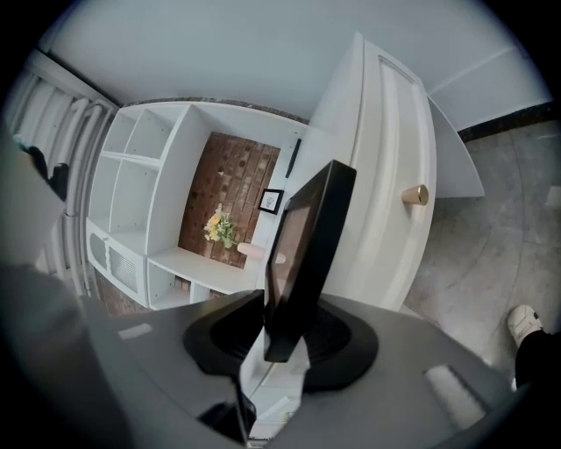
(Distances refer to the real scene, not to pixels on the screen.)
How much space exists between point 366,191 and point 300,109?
2.837ft

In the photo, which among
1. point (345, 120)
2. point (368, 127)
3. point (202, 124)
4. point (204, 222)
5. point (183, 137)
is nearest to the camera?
point (368, 127)

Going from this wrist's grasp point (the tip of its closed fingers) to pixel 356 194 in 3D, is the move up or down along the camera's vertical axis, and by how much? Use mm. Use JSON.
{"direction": "up", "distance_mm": 78}

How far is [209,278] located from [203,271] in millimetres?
57

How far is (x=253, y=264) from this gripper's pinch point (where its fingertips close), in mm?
607

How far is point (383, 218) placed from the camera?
4.09 inches

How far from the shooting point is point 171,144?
0.389 m

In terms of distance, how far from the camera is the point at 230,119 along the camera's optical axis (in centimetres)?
47.4

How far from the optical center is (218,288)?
45.0 cm

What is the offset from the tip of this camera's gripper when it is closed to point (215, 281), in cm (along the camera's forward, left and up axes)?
(37.6, 25.9, -17.7)

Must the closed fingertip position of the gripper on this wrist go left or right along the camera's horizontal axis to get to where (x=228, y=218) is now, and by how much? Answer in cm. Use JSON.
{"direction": "left", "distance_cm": 21.4}

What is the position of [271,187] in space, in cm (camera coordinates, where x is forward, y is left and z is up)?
(65.5, 4.8, 18.8)

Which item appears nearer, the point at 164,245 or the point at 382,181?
the point at 382,181

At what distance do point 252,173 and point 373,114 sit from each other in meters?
0.706

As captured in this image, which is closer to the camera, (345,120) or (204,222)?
(345,120)

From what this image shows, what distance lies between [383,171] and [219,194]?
77.3cm

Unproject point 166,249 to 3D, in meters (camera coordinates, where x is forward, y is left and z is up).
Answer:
(0.543, 0.580, -0.127)

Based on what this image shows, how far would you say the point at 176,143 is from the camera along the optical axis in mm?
413

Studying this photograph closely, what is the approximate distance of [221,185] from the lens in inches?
28.10

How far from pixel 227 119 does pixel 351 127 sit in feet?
1.996

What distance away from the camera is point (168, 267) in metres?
0.428

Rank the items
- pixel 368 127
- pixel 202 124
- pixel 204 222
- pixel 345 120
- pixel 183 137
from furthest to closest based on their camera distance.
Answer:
pixel 204 222
pixel 202 124
pixel 183 137
pixel 345 120
pixel 368 127

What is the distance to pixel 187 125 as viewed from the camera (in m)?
0.421

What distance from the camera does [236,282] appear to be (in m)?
0.528

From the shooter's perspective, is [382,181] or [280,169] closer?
[382,181]

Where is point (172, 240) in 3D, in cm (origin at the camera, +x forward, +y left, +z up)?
(58.7, 57.6, -8.7)

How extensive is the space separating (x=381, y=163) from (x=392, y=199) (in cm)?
3.5
